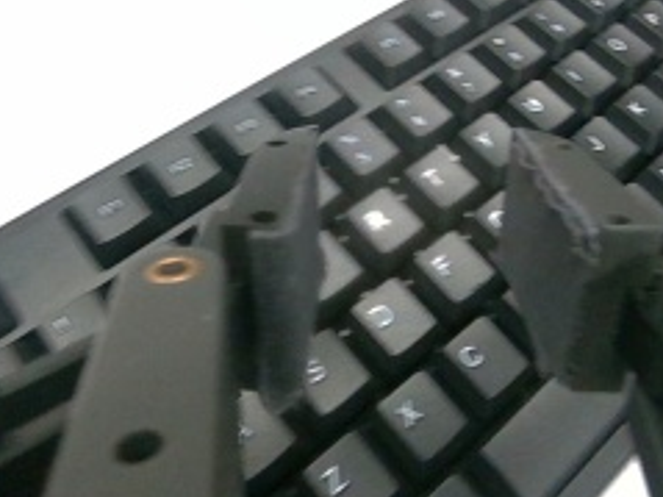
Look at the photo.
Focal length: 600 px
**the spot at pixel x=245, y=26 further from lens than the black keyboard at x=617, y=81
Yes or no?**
Yes.

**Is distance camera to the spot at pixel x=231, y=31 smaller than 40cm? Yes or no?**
Yes.

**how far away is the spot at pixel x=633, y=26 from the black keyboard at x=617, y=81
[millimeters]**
25mm.

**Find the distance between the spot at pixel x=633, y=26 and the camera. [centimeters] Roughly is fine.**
17cm.

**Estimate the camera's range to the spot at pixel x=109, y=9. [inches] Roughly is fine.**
8in.

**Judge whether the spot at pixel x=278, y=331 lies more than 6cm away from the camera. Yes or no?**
Yes.

